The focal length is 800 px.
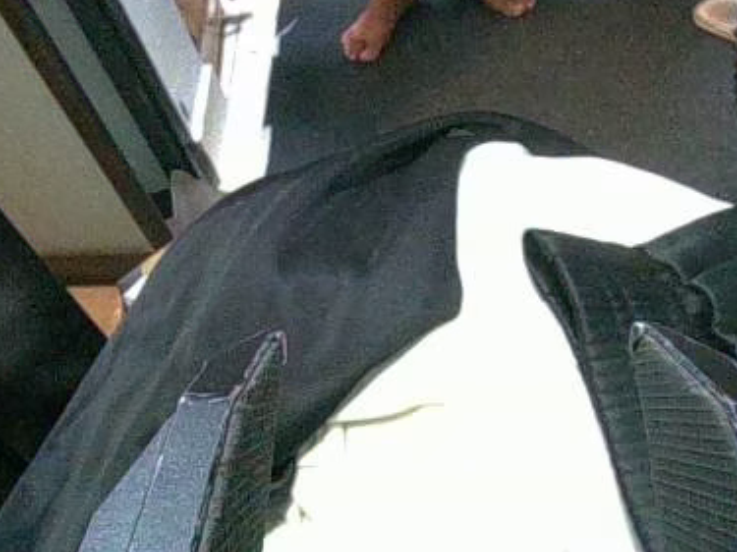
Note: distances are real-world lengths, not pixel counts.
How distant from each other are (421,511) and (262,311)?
82 mm

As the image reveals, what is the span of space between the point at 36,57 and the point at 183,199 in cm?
31.8

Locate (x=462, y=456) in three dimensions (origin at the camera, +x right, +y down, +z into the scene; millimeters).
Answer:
(29, 56, 251)

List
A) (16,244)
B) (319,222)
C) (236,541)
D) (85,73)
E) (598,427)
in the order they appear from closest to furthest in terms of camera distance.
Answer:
(236,541) → (598,427) → (319,222) → (16,244) → (85,73)

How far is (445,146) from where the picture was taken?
0.32 metres

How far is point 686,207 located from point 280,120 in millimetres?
1080

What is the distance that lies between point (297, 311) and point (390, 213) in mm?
51

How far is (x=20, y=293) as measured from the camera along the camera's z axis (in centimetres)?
36.5

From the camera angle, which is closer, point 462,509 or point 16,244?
point 462,509

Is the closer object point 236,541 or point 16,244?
point 236,541

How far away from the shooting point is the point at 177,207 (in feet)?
3.75

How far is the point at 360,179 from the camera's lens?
302 mm

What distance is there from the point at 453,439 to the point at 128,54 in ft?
3.07

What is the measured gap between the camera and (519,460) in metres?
0.24

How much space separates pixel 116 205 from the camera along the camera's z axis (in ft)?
3.44

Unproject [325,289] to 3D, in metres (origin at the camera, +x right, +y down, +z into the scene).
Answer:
(-0.015, 0.005, 0.270)

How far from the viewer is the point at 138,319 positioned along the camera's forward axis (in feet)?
1.04

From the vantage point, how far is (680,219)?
30.0 cm

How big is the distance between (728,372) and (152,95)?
109.7cm

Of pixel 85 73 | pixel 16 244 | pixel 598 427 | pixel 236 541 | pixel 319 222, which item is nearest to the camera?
pixel 236 541

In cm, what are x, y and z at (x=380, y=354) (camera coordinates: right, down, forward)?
(0.4, 2.5, 25.5)

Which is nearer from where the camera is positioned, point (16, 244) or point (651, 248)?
point (651, 248)

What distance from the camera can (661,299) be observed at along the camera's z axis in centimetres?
26.2
